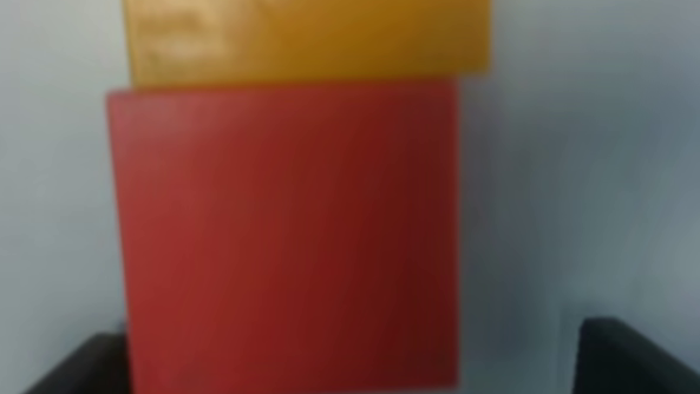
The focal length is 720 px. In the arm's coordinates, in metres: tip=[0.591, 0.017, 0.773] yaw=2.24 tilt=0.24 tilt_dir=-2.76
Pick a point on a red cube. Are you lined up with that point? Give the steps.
Red cube: at (288, 245)
Spot straight below the gripper: (334, 343)
Gap right in the picture ~ -0.010 m
Gap up in the picture ~ 0.027 m
Picture right, in the arm's axes = (cos(yaw), sin(yaw)) = (cos(2.24), sin(2.24)) = (-0.620, 0.784)
Picture up, in the arm's axes = (-sin(yaw), cos(yaw)) = (-0.784, -0.620)
Move = gap right * picture right + gap up * picture up = -0.010 * (-0.620, 0.784) + 0.027 * (-0.784, -0.620) = (-0.015, -0.025) m
New position = tip + move = (0.591, 0.017) + (-0.015, -0.025) = (0.576, -0.008) m
Distance to move = sqrt((-0.015)**2 + (-0.025)**2) = 0.029 m
Lined up (within 0.02 m)? 0.029 >= 0.02, so no
